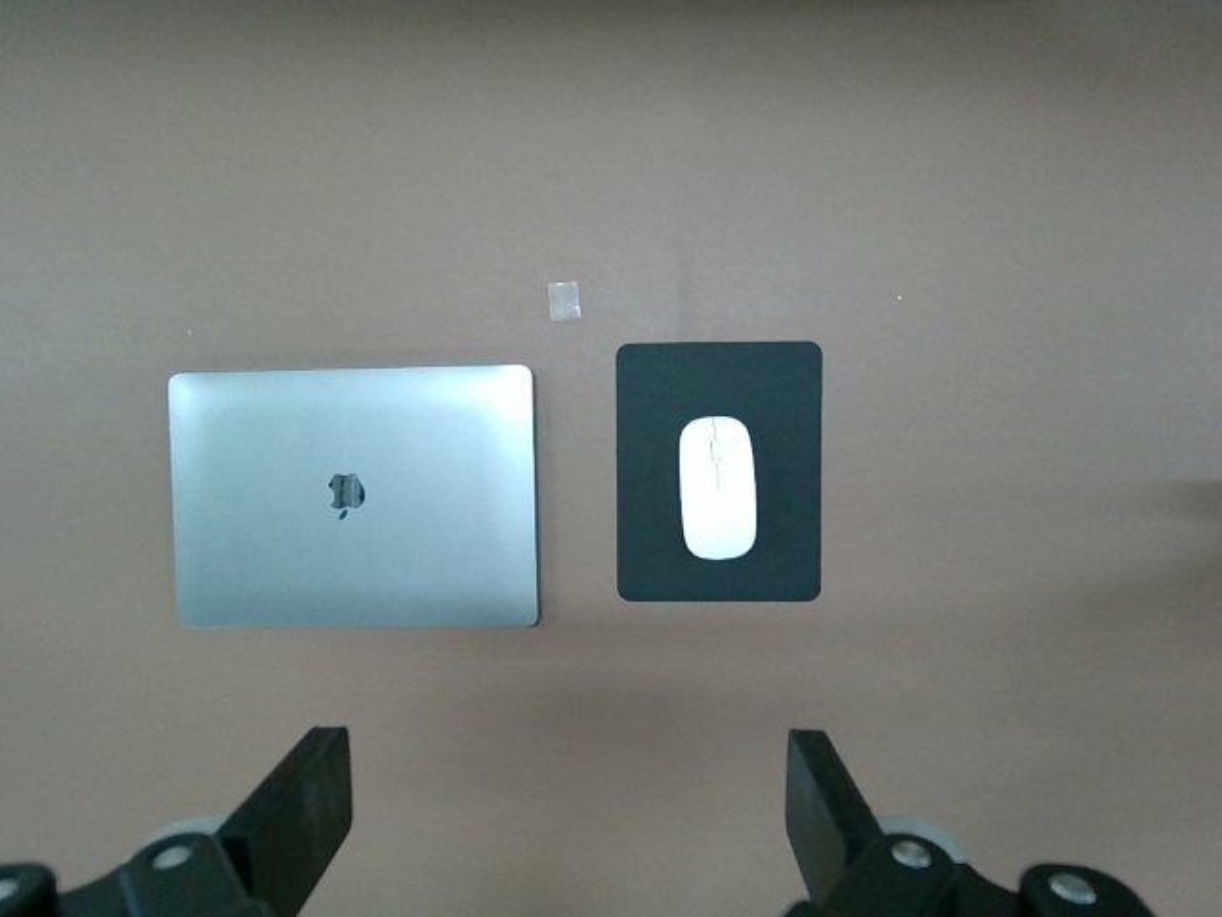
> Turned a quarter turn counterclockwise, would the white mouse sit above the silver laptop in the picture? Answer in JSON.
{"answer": "yes"}
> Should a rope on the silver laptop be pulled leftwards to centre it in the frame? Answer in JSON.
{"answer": "no"}
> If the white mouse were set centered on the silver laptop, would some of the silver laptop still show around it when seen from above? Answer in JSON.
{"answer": "yes"}
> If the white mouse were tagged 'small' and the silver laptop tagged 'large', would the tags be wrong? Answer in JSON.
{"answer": "no"}
